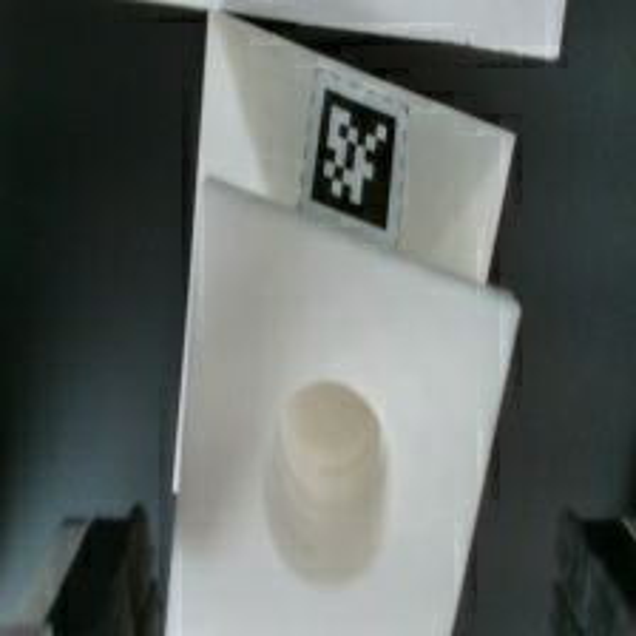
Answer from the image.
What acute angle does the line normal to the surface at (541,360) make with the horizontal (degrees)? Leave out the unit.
90
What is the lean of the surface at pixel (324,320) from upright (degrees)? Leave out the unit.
88
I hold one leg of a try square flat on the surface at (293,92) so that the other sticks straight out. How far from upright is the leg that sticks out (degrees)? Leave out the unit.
21
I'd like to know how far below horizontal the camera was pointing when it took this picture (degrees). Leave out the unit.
72
